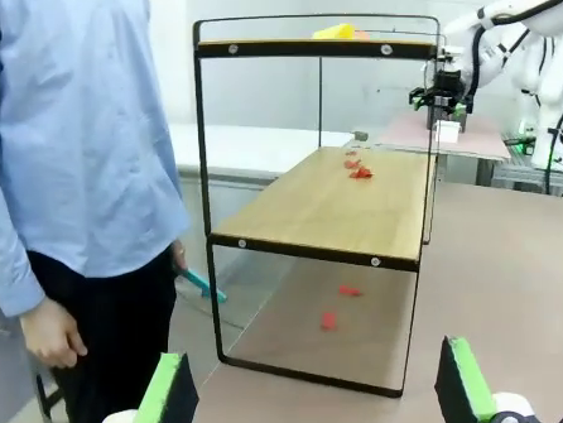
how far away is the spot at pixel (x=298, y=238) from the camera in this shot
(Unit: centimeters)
Estimated at 42.3 centimeters.
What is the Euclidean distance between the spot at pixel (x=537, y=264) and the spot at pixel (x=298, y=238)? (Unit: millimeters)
approx 490 millimeters
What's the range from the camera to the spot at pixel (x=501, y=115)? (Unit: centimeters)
Somewhere near 296.3 centimeters.
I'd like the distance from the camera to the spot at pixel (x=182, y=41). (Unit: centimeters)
It's 192.2 centimeters away.
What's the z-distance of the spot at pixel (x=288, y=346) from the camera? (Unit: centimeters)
Close to 52.1 centimeters.
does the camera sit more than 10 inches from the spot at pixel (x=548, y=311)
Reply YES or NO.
YES
